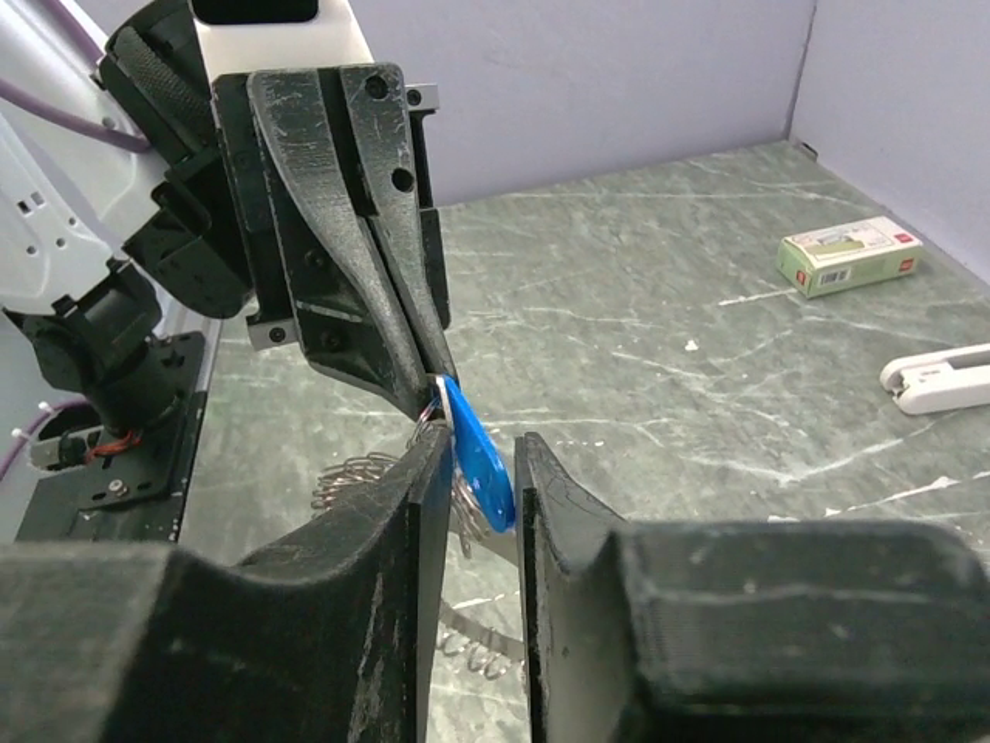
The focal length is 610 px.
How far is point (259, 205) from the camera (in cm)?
21.0
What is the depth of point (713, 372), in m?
0.51
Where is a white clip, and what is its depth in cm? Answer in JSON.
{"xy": [944, 380], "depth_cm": 44.2}
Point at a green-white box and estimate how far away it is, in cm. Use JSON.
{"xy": [846, 256], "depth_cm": 54.5}
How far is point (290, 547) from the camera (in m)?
0.08
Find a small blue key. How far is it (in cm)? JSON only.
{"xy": [480, 460], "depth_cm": 14.9}
